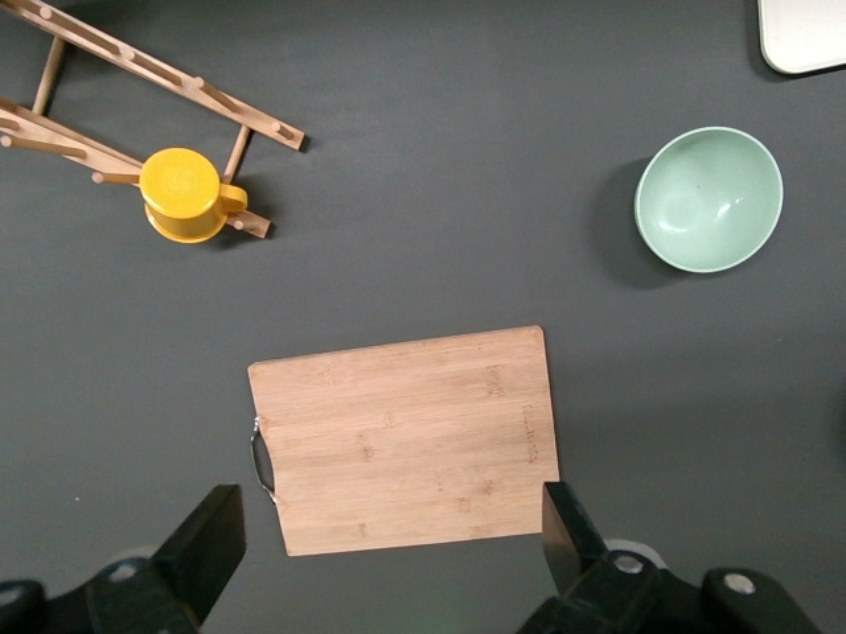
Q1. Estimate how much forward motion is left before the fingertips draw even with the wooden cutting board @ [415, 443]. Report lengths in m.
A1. 0.408 m

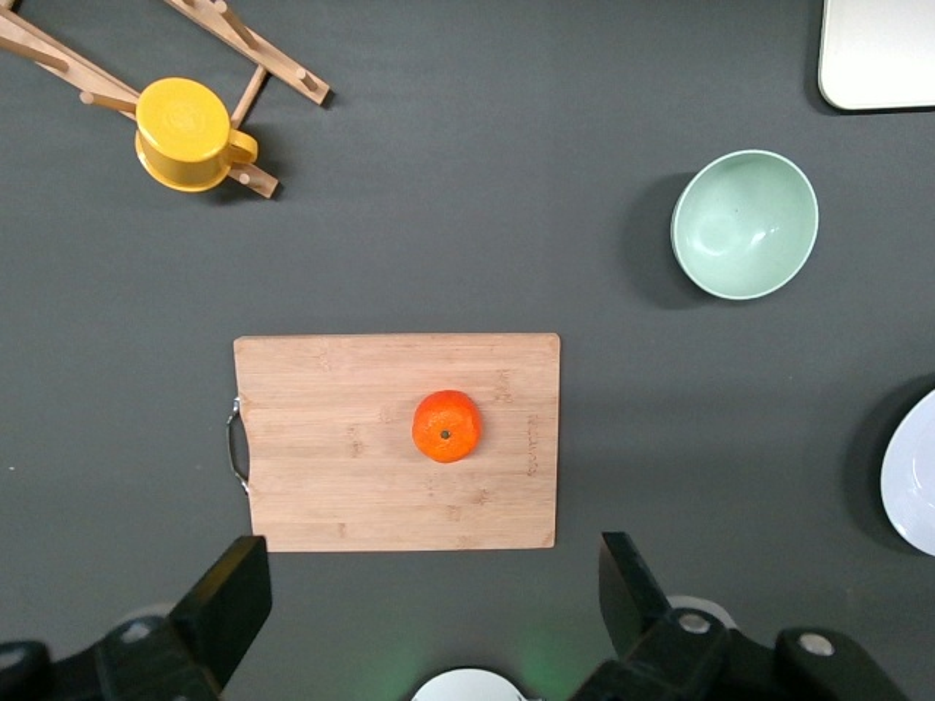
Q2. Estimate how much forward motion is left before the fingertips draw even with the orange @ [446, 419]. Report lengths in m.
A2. 0.369 m

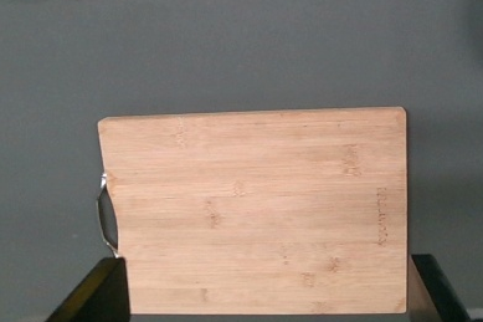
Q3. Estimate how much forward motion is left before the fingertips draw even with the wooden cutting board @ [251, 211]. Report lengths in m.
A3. 0.363 m

